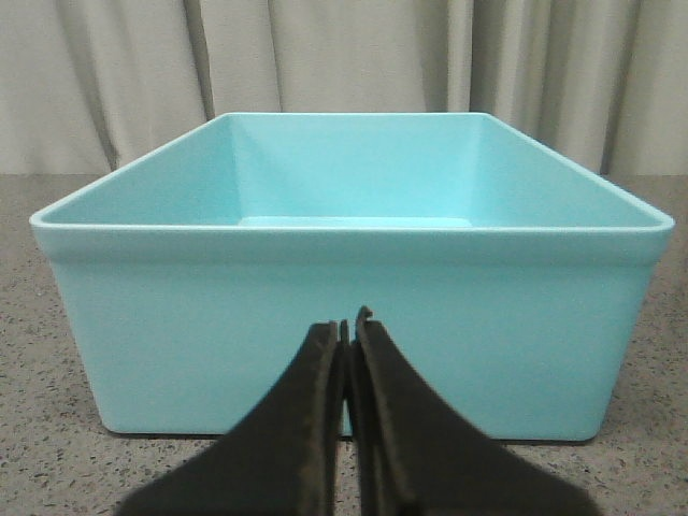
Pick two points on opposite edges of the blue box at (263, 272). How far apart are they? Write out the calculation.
Physical span ≈ 21.8 cm
Opposite edges: (53, 269), (648, 278)
Span in pixels = √((648 - 53)² + (278 - 269)²) = 595 px
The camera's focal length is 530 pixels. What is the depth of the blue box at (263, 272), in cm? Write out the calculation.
Depth = focal length · physical span / span in pixels = 530 · 21.8 / 595 = 19.4 cm
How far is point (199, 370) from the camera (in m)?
0.214
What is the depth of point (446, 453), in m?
0.067
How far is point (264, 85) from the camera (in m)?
0.628
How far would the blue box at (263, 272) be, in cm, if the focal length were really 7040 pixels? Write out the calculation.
Depth = focal length · physical span / span in pixels = 7040 · 21.8 / 595 = 257.9 cm
